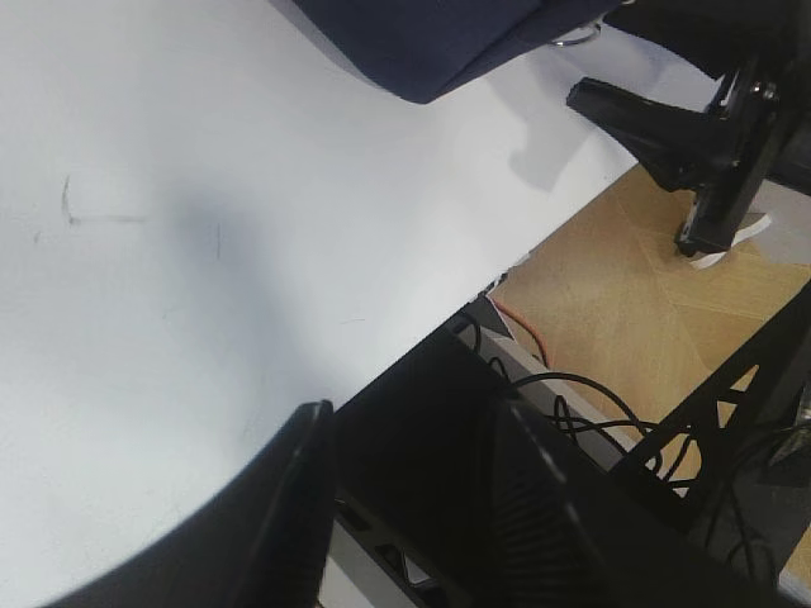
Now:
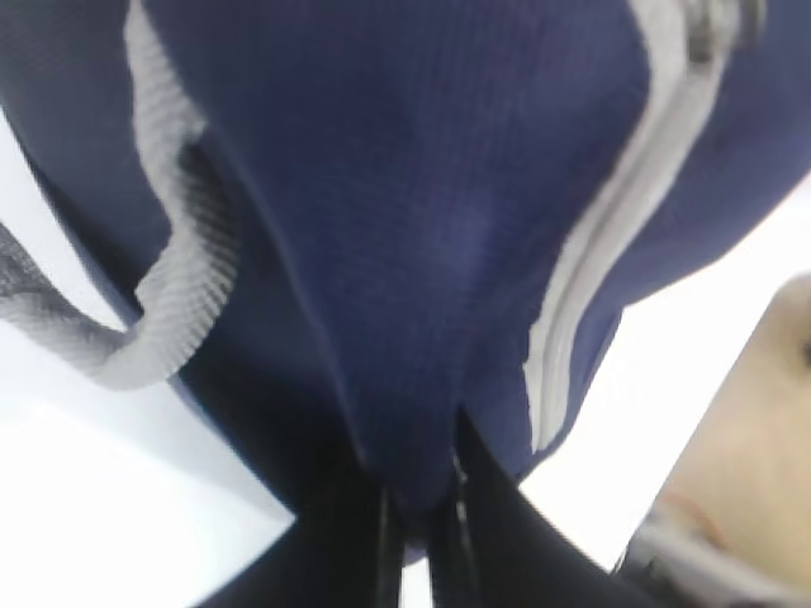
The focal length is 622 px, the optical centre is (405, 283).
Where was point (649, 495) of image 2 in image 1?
[516, 259]
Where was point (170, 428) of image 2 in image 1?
[135, 76]
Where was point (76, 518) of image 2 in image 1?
[37, 126]
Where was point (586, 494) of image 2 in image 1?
[470, 243]
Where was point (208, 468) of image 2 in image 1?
[165, 122]
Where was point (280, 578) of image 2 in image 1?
on the gripper
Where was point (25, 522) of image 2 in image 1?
out of view
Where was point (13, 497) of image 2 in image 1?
out of view
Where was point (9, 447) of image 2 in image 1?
out of view
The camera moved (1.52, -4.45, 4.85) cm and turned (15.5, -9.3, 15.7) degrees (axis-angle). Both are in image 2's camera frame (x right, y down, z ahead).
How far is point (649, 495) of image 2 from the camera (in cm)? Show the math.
Same point in image 1: (516, 259)
Lens distortion: small
Corrected for the turn = (516, 259) rotated by (-15.5, 9.3, -15.7) degrees = (639, 385)
Disparity in y = 385 − 495 = -110 px
Pixels from centre = 385 − 283 = 102 px
Depth = (focal length × move down − pixels from centre × move ahead) ÷ disparity = (622 × (-4.45) − 102 × 4.85) ÷ (-110) = (-2767.9 − 494.7) ÷ (-110) = -3262.6 ÷ (-110) = 29.7 cm
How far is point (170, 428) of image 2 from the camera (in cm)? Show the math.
Same point in image 1: (135, 76)
Lens distortion: small
Corrected for the turn = (135, 76) rotated by (-15.5, 9.3, -15.7) degrees = (235, 315)
Disparity in y = 315 − 428 = -113 px
Pixels from centre = 315 − 283 = 32 px
Depth = (focal length × move down − pixels from centre × move ahead) ÷ disparity = (622 × (-4.45) − 32 × 4.85) ÷ (-113) = (-2767.9 − 155.2) ÷ (-113) = -2923.1 ÷ (-113) = 25.9 cm
